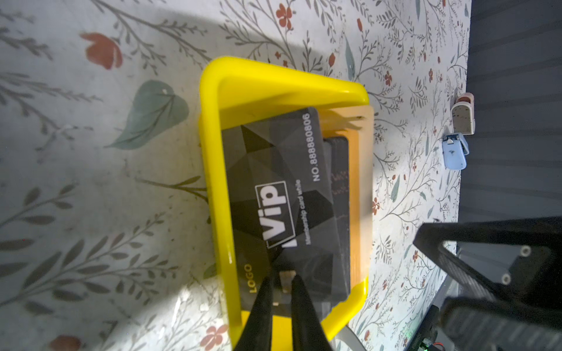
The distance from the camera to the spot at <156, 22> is 83 millimeters.
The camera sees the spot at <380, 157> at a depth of 211 millimeters.
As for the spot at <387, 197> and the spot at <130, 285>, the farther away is the spot at <387, 197>.
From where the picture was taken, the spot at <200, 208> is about 101 millimeters away.
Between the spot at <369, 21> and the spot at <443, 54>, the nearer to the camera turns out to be the spot at <369, 21>.
